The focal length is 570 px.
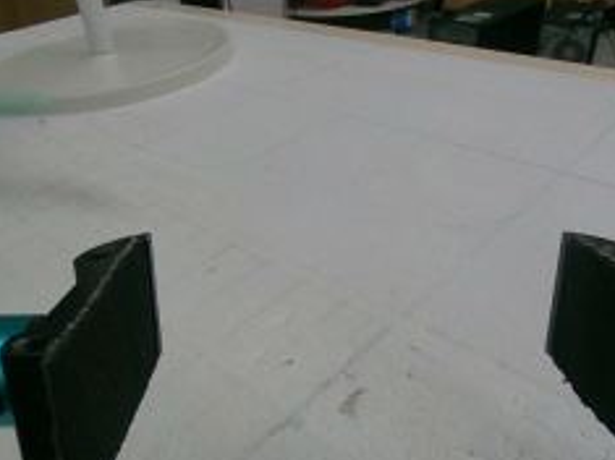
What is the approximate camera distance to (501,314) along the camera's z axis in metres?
0.188

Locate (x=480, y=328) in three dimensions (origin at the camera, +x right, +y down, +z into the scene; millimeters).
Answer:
(55, 32, 183)

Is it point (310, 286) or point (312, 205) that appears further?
point (312, 205)

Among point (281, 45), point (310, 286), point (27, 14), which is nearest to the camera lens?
point (310, 286)

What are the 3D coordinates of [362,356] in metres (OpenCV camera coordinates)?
(0.017, 0.040, 0.176)

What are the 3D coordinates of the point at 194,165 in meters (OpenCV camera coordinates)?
(-0.060, -0.034, 0.301)

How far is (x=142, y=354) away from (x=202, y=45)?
16.18 inches

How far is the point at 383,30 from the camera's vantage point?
2.684 m

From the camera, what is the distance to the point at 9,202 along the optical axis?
281 millimetres

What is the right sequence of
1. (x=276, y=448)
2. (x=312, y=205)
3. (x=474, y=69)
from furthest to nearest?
1. (x=474, y=69)
2. (x=312, y=205)
3. (x=276, y=448)

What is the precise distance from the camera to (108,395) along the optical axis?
77 mm

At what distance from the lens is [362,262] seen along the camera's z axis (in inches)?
8.57

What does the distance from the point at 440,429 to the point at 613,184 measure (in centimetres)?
16.0

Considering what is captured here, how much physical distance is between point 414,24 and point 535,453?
2786mm

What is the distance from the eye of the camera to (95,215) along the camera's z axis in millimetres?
264

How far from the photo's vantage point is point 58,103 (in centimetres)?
38.3

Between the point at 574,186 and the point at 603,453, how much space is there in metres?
0.141

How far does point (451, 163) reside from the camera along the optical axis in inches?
11.07

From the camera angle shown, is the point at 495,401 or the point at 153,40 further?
the point at 153,40

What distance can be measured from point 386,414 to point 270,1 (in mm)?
2445

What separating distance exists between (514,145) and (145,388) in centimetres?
24.9

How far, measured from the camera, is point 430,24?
5.630 ft

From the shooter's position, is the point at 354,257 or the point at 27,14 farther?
the point at 27,14
